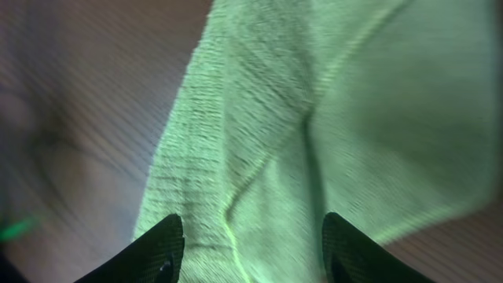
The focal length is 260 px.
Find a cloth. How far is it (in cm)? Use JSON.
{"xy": [332, 119], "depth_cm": 14.4}
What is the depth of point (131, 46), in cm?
17.4
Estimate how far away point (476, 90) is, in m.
0.12
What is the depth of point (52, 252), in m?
0.25
